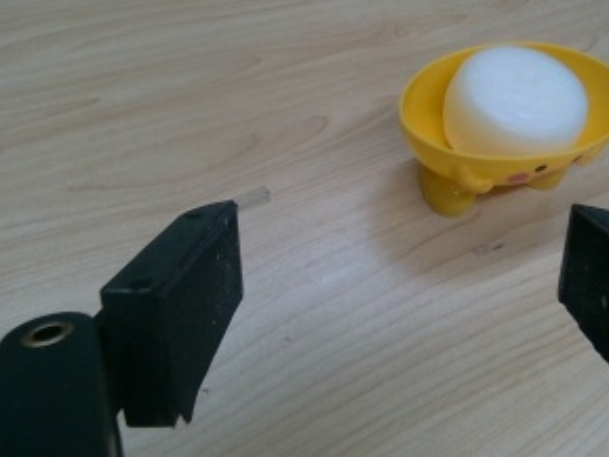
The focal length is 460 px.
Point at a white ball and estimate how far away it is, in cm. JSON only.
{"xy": [515, 106], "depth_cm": 20.5}
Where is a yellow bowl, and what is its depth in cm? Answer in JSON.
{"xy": [460, 175], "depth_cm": 20.7}
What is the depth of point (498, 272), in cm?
23.0
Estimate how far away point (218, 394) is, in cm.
18.4
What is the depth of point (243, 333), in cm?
19.9
